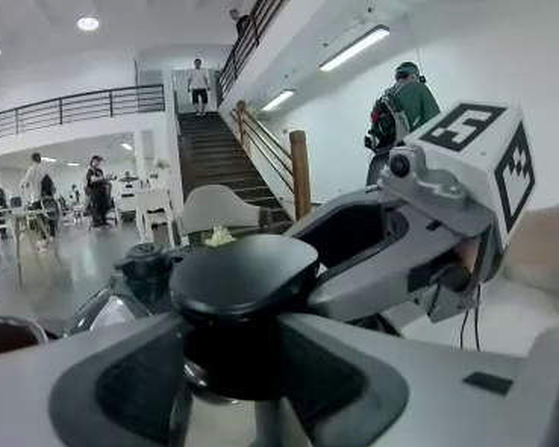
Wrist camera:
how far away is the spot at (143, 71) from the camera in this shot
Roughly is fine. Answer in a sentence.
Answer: The range from the camera to the spot at (143, 71) is 4.63 m.
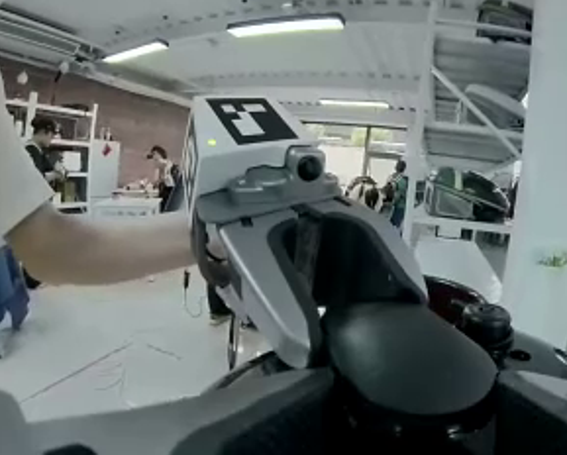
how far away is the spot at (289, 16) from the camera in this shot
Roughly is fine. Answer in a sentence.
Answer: The range from the camera to the spot at (289, 16) is 2.46 m.
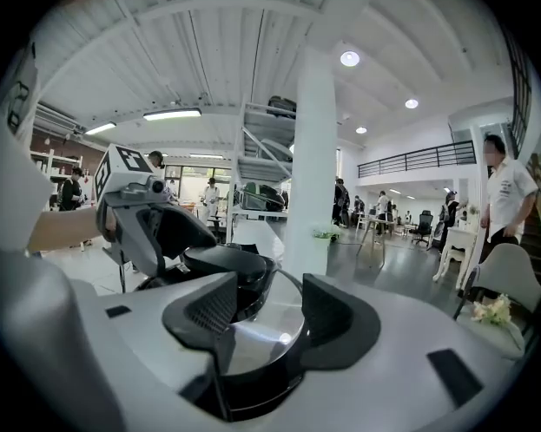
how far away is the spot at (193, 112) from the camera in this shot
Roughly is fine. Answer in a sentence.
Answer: The range from the camera to the spot at (193, 112) is 1.67 m.
